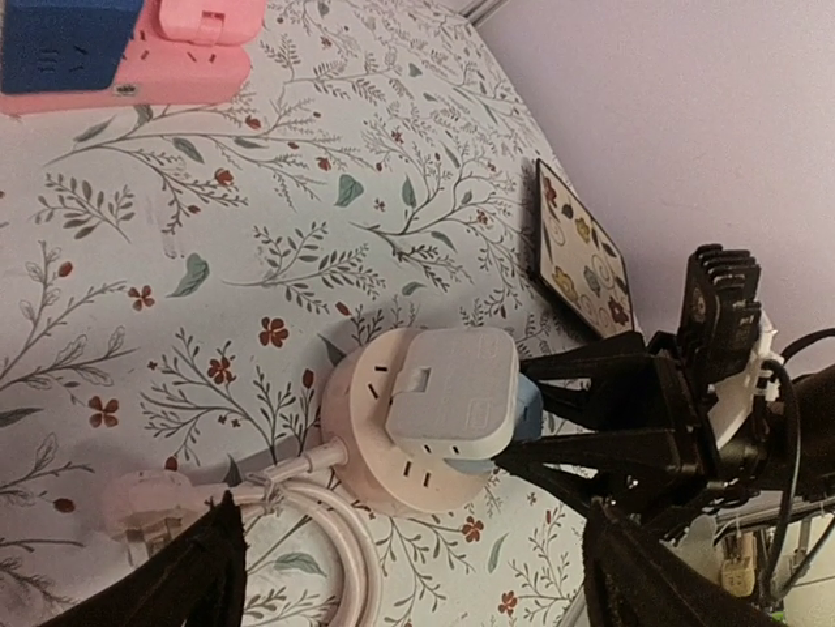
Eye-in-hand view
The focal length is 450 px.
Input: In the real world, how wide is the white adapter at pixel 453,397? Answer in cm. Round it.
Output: Around 5 centimeters across.
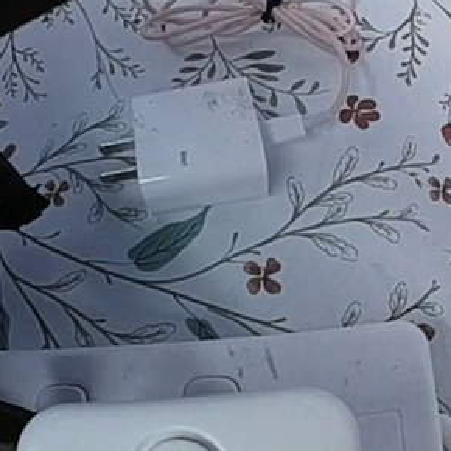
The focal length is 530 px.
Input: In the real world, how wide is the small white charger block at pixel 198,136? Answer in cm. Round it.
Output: Around 4 centimeters across.
